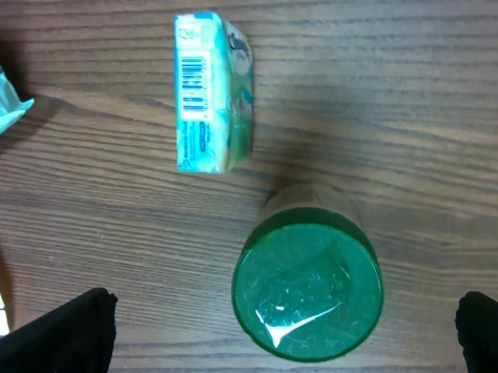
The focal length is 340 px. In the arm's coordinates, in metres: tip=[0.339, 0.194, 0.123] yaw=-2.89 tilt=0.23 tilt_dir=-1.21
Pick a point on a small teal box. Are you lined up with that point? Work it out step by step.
Small teal box: at (212, 91)
Spot straight below the gripper: (298, 245)
Gap right in the image ≈ -0.041 m
Gap up in the image ≈ 0.062 m
Image right, in the arm's axes = (cos(yaw), sin(yaw)) = (cos(-2.89), sin(-2.89)) = (-0.969, -0.249)
Image up, in the arm's axes = (-sin(yaw), cos(yaw)) = (0.249, -0.969)
Move = gap right * image right + gap up * image up = -0.041 * (-0.969, -0.249) + 0.062 * (0.249, -0.969) = (0.055, -0.050) m
Target = tip + move = (0.339, 0.194) + (0.055, -0.050) = (0.394, 0.144) m
Length of the move = sqrt(0.055^2 + (-0.050)^2) = 0.074 m
Lined up (within 0.02 m)? 0.074 >= 0.02, so no
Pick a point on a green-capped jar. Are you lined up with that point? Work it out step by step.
Green-capped jar: at (307, 284)
Spot straight below the gripper: (298, 245)
Gap right in the image ≈ 0.004 m
Gap up in the image ≈ -0.017 m
Image right, in the arm's axes = (cos(yaw), sin(yaw)) = (cos(-2.89), sin(-2.89)) = (-0.969, -0.249)
Image up, in the arm's axes = (-sin(yaw), cos(yaw)) = (0.249, -0.969)
Move = gap right * image right + gap up * image up = 0.004 * (-0.969, -0.249) + (-0.017) * (0.249, -0.969) = (-0.008, 0.015) m
Target = tip + move = (0.339, 0.194) + (-0.008, 0.015) = (0.331, 0.209) m
Length of the move = sqrt((-0.008)^2 + 0.015^2) = 0.017 m
Lined up (within 0.02 m)? 0.017 < 0.02, so yes
